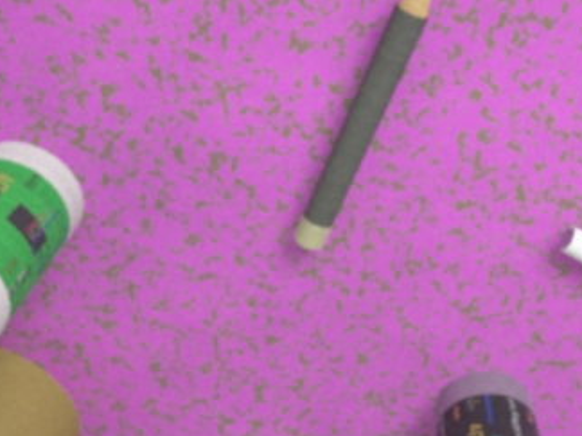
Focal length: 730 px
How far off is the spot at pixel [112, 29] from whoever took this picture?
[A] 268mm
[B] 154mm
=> A
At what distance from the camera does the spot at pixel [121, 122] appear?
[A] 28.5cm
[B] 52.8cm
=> A
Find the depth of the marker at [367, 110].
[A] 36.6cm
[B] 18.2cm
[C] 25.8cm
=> C
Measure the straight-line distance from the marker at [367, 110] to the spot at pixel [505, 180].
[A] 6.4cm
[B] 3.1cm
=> A
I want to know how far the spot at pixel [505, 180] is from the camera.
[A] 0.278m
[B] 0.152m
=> A
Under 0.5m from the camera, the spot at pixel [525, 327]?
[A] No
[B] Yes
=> B
